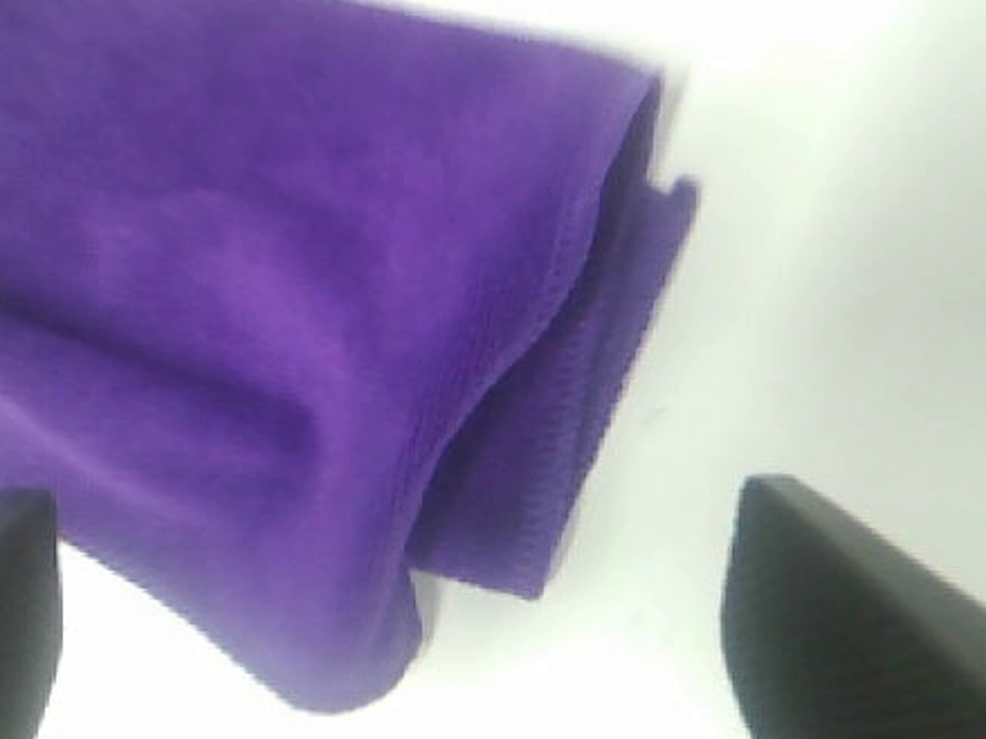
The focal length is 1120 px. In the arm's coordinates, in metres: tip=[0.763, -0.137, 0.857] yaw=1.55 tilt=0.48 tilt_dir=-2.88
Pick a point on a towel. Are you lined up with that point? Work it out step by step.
Towel: at (279, 272)
Where the gripper would land: (447, 481)
Offset right in the image ≈ -0.033 m
Offset up in the image ≈ 0.041 m
Image right, in the arm's axes = (cos(yaw), sin(yaw)) = (cos(1.55), sin(1.55)) = (0.021, 1.000)
Image up, in the arm's axes = (-sin(yaw), cos(yaw)) = (-1.000, 0.021)
Move = offset right × image right + offset up × image up = -0.033 × (0.021, 1.000) + 0.041 × (-1.000, 0.021) = (-0.042, -0.032) m
Target = tip + move = (0.763, -0.137) + (-0.042, -0.032) = (0.721, -0.169) m
Distance to move = √((-0.042)² + (-0.032)²) = 0.053 m
Lined up (within 0.02 m)? 0.053 ≥ 0.02, so no
